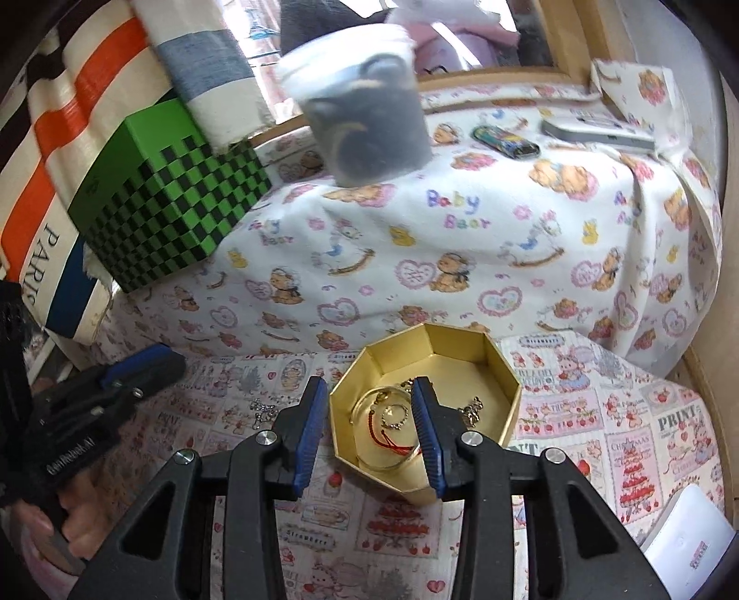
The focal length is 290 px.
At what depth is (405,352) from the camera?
226mm

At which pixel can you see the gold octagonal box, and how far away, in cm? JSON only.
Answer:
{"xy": [499, 393], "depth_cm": 18.4}

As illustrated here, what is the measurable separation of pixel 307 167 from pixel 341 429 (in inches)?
9.48

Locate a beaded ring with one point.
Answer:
(394,417)

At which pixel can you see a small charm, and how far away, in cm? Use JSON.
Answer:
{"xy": [472, 409], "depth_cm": 17.4}

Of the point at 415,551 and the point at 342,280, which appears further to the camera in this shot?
the point at 342,280

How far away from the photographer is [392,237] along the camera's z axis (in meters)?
0.180

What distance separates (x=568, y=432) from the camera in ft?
0.483

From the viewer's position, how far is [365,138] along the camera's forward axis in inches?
5.99

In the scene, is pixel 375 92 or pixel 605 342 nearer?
pixel 375 92

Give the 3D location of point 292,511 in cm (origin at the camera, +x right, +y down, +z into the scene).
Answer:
(-5.7, 14.6, 16.3)

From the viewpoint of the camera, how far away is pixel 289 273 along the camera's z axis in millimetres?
216

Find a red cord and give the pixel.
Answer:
(398, 444)

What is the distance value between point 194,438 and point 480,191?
334 millimetres

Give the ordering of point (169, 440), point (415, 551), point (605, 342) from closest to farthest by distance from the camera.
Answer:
point (415, 551) → point (605, 342) → point (169, 440)

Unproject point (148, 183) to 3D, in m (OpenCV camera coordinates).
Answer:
(-0.157, -0.090, 0.139)

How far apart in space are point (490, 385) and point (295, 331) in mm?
181

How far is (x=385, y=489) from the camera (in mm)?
164

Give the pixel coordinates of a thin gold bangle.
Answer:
(365,406)

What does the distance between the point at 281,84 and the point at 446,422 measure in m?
0.211

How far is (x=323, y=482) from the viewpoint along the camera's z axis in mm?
178

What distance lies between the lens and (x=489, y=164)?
145 millimetres
